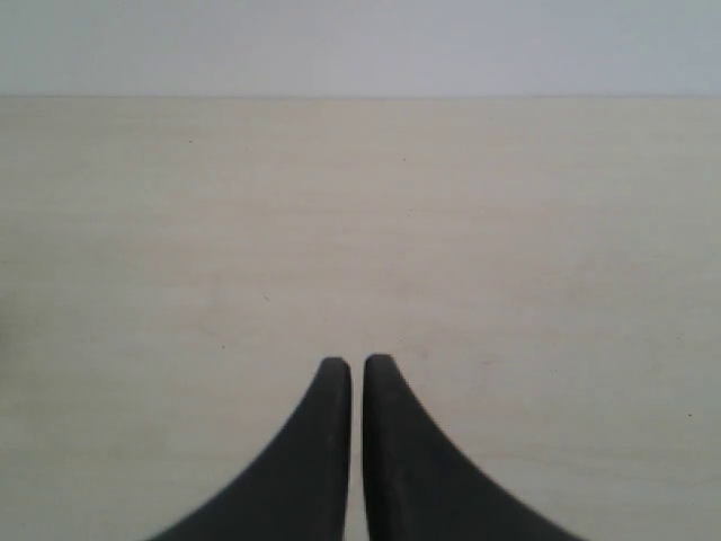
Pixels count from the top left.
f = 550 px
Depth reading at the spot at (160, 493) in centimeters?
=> 27.5
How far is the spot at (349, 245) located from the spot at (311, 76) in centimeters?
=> 29.8
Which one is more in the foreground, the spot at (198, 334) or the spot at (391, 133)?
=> spot at (198, 334)
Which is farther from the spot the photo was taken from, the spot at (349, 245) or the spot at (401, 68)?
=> spot at (401, 68)
